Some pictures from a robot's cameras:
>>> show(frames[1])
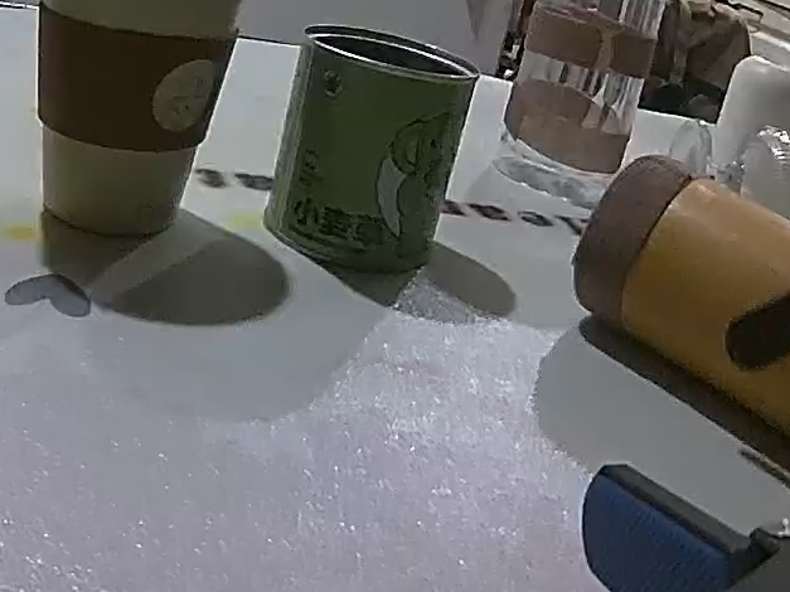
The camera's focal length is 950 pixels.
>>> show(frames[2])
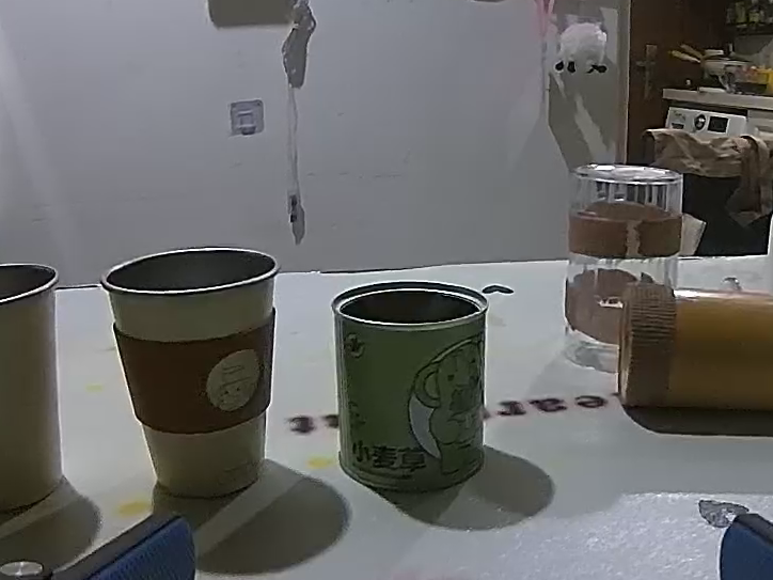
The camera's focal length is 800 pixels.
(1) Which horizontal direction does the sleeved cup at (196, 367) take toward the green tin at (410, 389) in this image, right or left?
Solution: right
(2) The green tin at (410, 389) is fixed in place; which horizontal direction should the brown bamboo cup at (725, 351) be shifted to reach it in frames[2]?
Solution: left
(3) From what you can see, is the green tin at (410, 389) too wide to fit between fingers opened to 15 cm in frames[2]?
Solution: No
